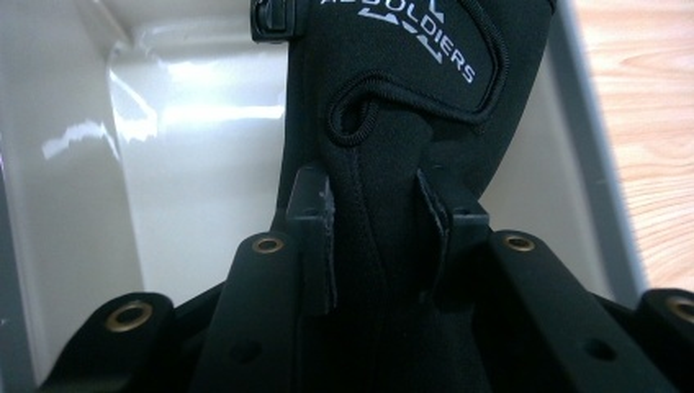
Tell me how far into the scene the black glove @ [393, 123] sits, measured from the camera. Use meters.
0.095 meters
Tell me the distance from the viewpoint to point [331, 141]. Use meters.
0.094 meters
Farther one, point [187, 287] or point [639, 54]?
point [639, 54]
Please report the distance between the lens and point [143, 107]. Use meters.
0.177 meters
